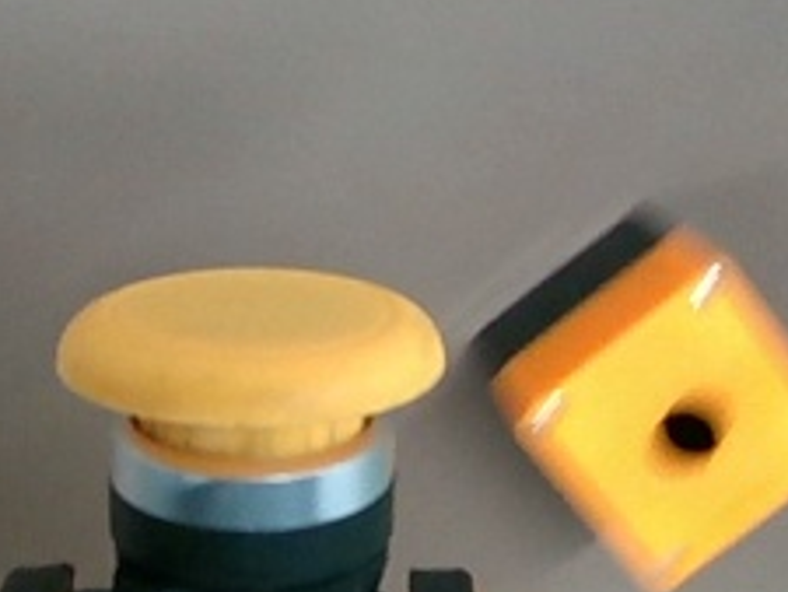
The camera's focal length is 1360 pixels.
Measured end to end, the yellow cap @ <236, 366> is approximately 4 centimeters.
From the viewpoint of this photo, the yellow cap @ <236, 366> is 13 centimeters away.
